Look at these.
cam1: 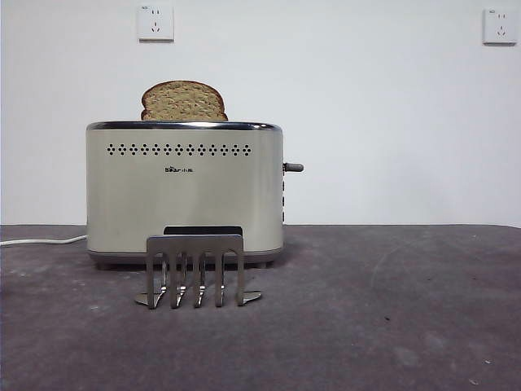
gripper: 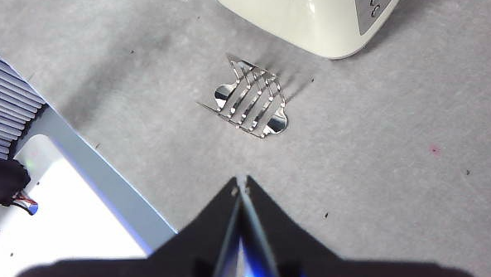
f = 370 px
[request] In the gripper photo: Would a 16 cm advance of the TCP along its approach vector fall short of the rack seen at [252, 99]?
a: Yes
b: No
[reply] a
